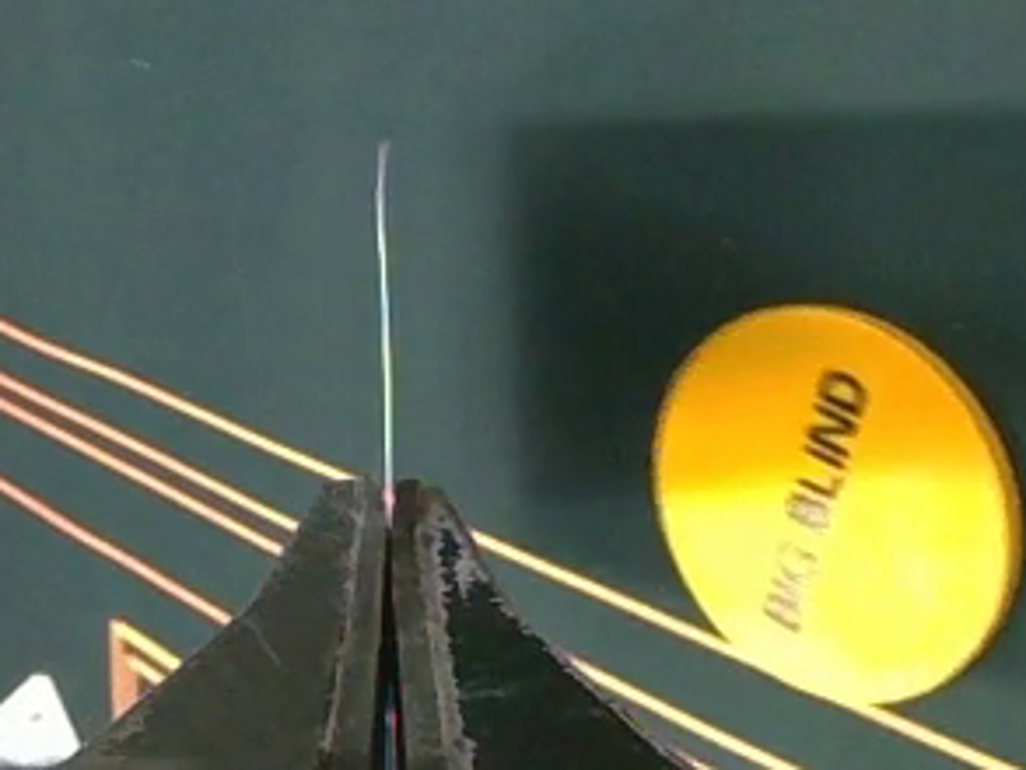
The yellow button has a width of 1.9 in.
